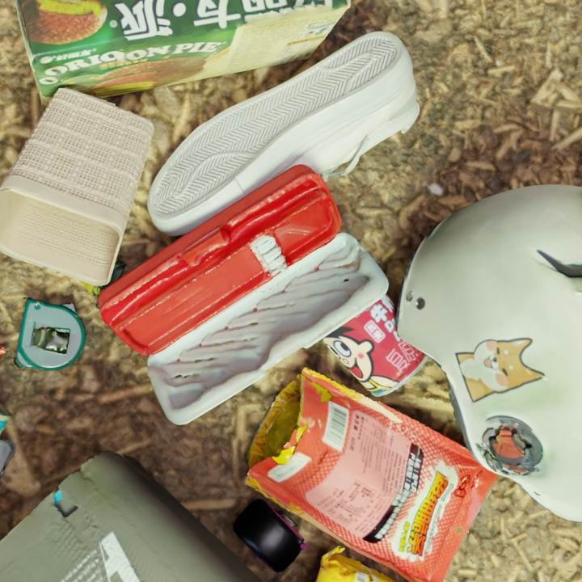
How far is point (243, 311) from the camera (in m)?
0.518
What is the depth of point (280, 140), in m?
0.572
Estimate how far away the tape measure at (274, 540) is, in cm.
60.4
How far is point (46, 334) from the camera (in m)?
0.582
